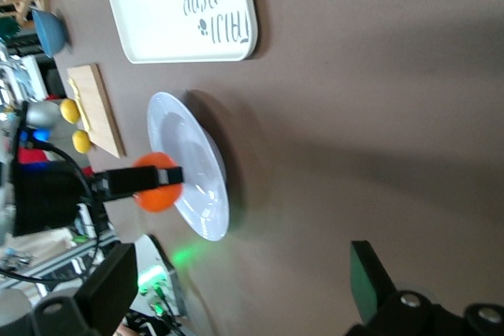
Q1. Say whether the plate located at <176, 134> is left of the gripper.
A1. Yes

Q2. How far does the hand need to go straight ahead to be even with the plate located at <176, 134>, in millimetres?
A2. 382

